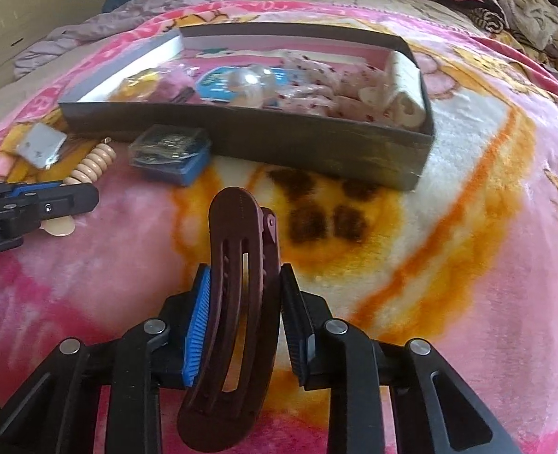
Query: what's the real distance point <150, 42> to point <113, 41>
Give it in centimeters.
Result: ~29.0 centimetres
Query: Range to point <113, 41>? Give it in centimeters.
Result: ~42.8 centimetres
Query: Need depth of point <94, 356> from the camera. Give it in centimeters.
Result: ~6.3 centimetres
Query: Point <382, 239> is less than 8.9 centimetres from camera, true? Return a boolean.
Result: false
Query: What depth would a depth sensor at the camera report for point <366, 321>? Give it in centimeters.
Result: ~11.8 centimetres
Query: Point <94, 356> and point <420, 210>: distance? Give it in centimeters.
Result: ~16.5 centimetres
